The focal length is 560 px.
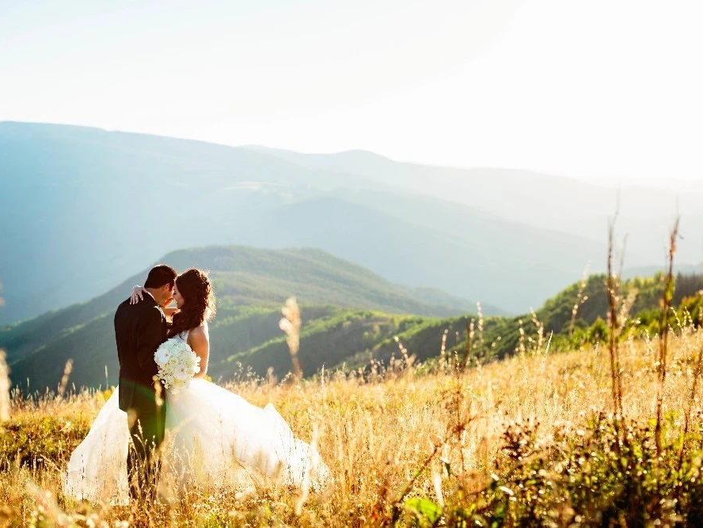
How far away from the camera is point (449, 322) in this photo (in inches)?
2312

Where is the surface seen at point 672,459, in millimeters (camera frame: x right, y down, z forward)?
(1518, 923, 2648)

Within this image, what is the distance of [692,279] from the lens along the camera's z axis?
25161mm

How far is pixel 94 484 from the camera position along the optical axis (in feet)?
14.6

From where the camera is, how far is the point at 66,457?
6.50m

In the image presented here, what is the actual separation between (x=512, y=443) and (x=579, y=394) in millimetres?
3322

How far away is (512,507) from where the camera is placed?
2.51 metres

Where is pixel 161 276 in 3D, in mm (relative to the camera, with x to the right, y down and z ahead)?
(-1765, 115, 5204)

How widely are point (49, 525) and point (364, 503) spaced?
1598 mm

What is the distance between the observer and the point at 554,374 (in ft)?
26.3

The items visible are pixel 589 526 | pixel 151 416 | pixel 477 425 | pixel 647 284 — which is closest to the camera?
pixel 589 526

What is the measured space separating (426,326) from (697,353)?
56.0 m

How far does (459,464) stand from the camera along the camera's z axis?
3.62 m

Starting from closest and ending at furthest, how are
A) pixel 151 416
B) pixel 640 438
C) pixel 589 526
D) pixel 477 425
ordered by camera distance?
pixel 589 526, pixel 640 438, pixel 477 425, pixel 151 416

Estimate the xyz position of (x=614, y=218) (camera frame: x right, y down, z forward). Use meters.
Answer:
(0.98, -0.17, 2.08)

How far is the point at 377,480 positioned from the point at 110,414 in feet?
10.7

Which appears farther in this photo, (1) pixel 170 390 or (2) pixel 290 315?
(1) pixel 170 390

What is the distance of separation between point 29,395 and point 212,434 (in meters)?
4.63

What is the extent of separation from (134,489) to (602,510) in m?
3.60

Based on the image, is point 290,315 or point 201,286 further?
point 201,286

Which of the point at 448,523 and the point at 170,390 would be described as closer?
the point at 448,523

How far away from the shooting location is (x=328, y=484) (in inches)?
130

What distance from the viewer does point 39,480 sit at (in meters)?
5.20
